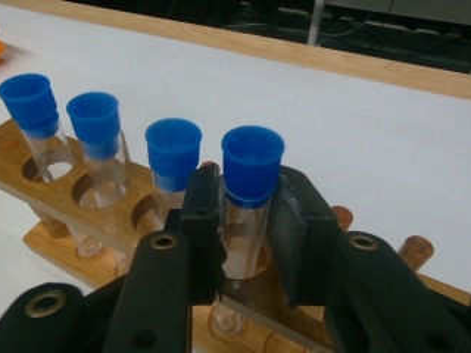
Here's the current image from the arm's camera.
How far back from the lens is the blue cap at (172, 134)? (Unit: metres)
The camera is 0.079 metres from the blue cap at (172, 134).
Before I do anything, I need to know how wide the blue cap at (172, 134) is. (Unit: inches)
roughly 0.5 inches
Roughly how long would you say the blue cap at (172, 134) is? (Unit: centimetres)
Maybe 1.9 centimetres.
